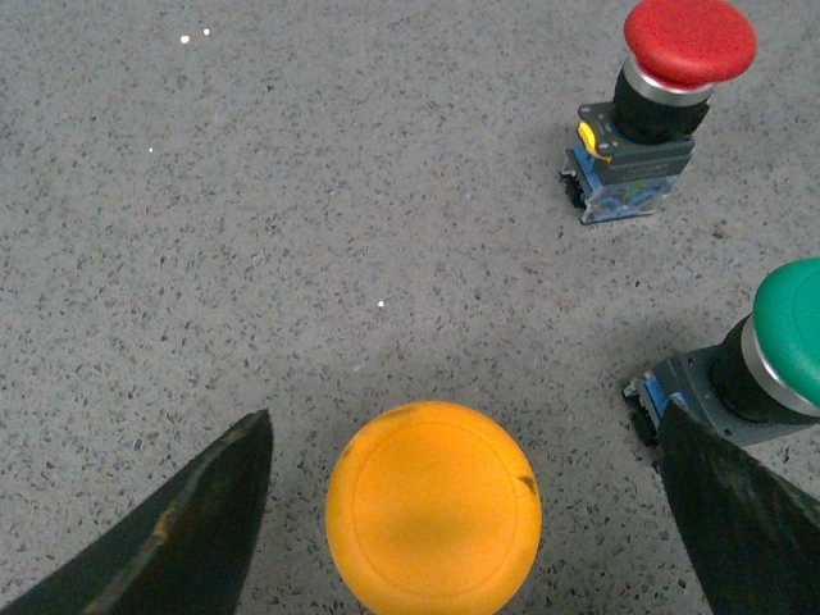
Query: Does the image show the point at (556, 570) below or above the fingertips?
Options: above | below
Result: below
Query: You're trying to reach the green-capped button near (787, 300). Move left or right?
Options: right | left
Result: right
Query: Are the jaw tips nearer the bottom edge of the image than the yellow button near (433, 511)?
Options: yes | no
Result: no
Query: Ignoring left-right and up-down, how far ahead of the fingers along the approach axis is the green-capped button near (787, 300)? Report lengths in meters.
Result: 0.017 m.
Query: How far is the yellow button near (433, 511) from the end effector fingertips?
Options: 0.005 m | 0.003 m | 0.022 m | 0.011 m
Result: 0.022 m
